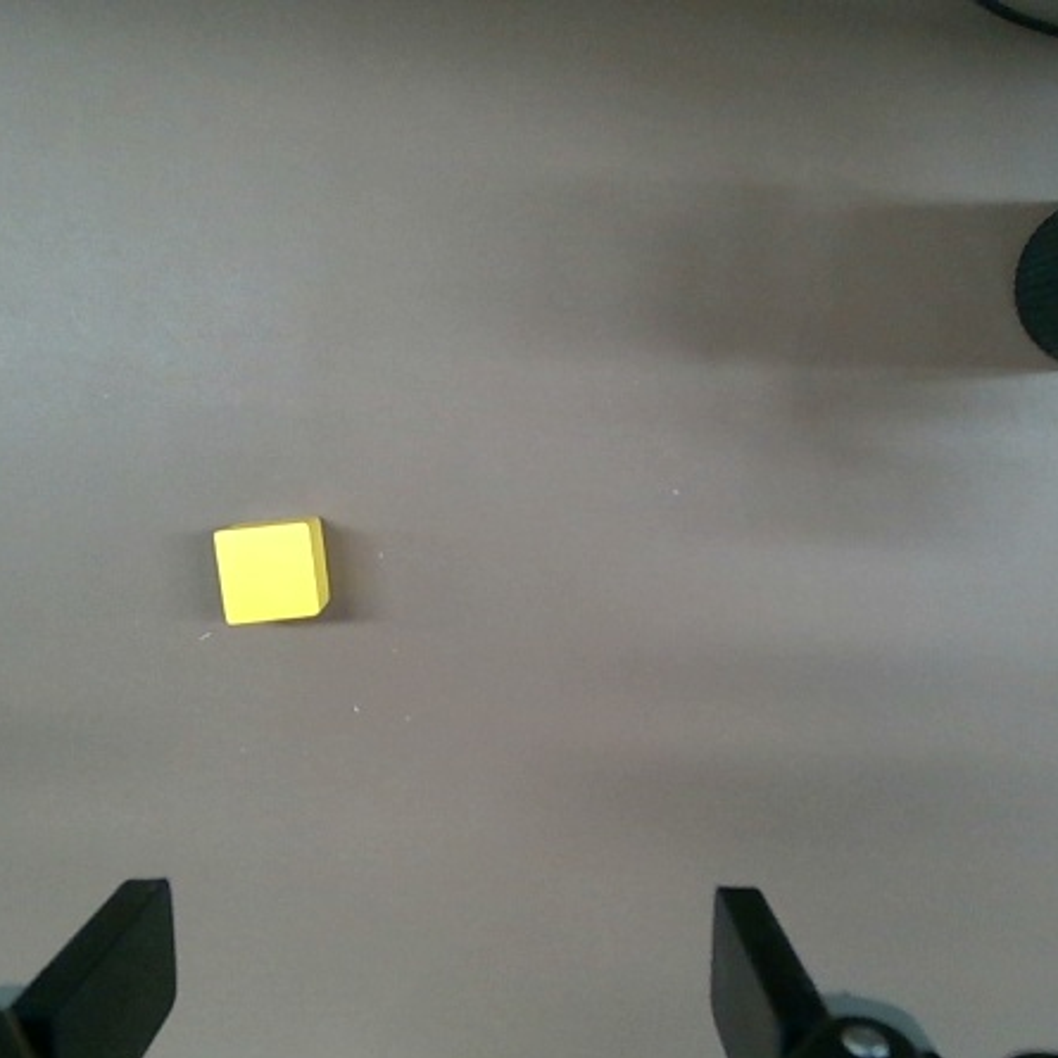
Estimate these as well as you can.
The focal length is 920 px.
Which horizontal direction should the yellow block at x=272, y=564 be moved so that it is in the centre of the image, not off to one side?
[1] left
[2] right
2
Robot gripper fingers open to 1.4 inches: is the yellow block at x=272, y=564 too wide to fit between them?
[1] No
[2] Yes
2
